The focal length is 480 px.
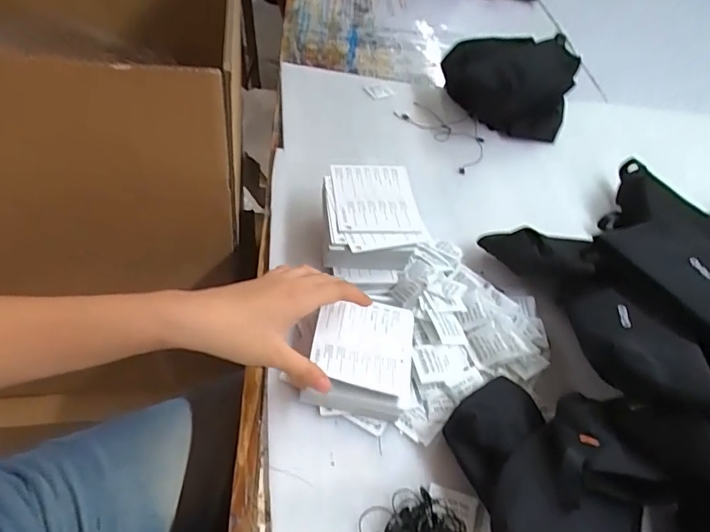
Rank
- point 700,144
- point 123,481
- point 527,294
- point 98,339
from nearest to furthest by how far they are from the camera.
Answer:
point 98,339 < point 123,481 < point 527,294 < point 700,144

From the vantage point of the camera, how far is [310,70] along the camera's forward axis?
2.855 ft

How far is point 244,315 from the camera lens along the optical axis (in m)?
0.343

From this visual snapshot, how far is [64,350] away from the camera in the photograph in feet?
1.061

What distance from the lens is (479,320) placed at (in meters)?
0.500

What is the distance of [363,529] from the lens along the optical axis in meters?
0.369

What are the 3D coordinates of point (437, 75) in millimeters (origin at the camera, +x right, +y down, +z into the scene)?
(178, -410, 1029)

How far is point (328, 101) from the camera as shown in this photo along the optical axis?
3.208 ft

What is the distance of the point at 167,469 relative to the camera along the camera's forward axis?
42.7cm

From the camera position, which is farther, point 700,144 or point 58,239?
point 700,144

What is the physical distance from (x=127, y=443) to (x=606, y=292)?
18.98 inches

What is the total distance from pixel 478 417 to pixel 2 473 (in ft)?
1.309

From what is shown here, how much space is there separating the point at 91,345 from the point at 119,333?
20 mm

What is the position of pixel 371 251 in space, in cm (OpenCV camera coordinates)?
(1.7, -1.5, 49.3)

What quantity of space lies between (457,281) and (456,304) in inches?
1.40

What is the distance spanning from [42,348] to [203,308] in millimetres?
106

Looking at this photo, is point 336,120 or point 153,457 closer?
point 153,457

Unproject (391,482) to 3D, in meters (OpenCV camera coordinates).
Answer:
(0.030, 0.180, 0.397)

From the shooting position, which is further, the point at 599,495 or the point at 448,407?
the point at 448,407

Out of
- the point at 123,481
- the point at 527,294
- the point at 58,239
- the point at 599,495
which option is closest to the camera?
the point at 599,495

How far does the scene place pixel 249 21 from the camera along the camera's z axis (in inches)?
62.81

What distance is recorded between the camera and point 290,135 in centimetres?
110.7

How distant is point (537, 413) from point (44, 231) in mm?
500
